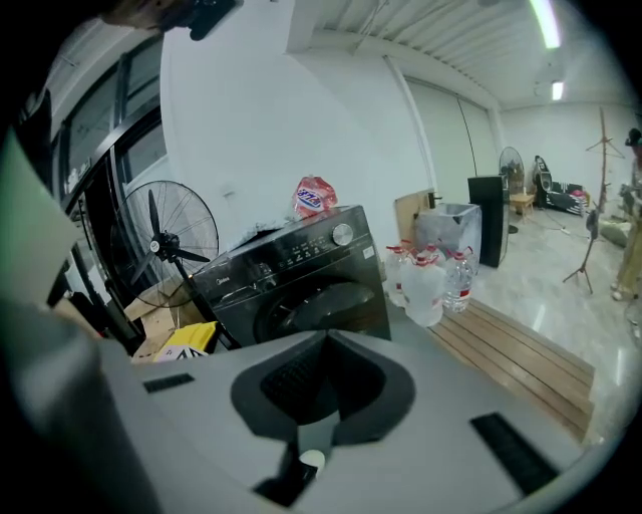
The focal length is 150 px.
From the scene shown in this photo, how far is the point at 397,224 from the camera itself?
146.3cm

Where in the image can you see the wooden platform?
(521,351)

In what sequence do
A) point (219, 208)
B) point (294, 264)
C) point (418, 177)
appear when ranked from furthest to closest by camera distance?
point (418, 177)
point (219, 208)
point (294, 264)

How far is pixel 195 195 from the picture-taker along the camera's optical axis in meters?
0.719

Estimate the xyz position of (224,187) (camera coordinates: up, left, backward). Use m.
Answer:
(0.509, 0.761, -0.949)

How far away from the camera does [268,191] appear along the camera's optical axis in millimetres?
1056

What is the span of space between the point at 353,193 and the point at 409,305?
1012mm

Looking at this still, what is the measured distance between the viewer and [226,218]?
1.011 metres

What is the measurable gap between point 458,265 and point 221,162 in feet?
6.349

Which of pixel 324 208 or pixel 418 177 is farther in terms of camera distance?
pixel 418 177

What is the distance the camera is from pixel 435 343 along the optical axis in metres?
0.778

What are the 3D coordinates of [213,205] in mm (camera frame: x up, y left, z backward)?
(377, 852, -956)

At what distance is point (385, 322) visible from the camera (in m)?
0.630

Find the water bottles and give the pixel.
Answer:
[431,277]

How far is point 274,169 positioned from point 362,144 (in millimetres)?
808

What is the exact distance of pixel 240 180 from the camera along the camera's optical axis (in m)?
0.973

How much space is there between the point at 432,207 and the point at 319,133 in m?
1.398

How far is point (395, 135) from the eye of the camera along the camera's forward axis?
48.02 inches

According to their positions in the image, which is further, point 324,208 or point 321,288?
point 324,208

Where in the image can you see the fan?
(172, 236)
